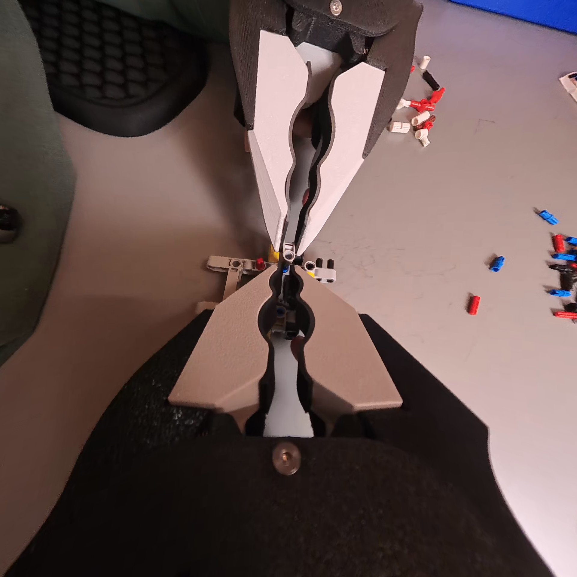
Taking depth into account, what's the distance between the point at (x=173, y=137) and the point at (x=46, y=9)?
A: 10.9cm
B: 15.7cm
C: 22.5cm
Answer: B
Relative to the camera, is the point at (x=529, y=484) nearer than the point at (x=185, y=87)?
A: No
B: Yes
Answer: B
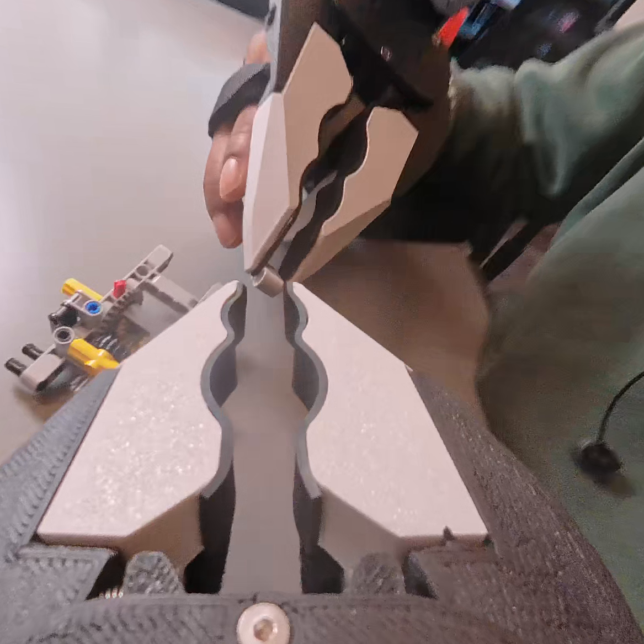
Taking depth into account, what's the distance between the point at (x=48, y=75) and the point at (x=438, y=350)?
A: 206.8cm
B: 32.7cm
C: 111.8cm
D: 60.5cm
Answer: B
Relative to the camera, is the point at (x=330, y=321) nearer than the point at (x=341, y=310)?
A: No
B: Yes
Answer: B
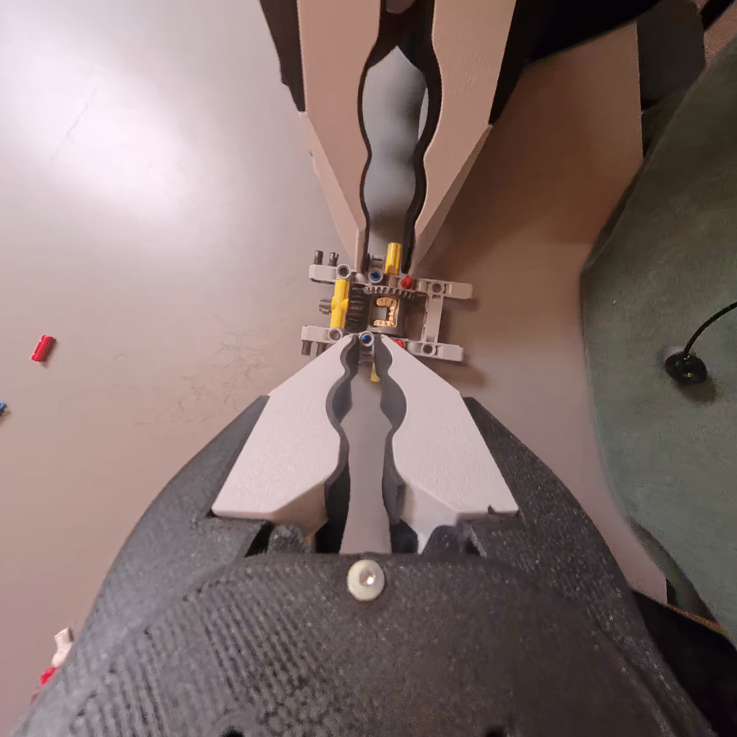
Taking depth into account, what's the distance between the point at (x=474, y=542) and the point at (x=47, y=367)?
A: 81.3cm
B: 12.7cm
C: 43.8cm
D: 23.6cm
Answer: D
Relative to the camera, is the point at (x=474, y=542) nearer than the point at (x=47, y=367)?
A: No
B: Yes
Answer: B
